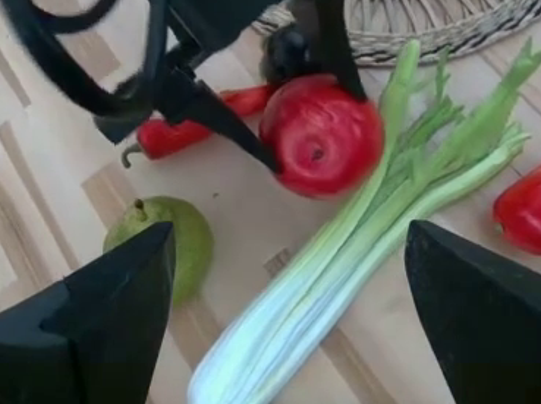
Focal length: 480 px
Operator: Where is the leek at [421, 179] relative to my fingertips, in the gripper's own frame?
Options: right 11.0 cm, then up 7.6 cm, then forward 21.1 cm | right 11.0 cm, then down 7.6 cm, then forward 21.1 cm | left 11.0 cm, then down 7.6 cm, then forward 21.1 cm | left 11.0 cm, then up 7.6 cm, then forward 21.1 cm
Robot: right 11.0 cm, then down 7.6 cm, then forward 21.1 cm
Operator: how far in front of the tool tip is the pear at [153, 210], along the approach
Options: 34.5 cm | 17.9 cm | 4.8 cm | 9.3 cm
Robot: 17.9 cm
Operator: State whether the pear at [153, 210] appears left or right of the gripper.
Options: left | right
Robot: left
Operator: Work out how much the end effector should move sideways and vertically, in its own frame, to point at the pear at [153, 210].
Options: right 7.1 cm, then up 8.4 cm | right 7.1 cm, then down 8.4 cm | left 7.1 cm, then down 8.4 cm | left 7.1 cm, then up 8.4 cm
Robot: left 7.1 cm, then down 8.4 cm
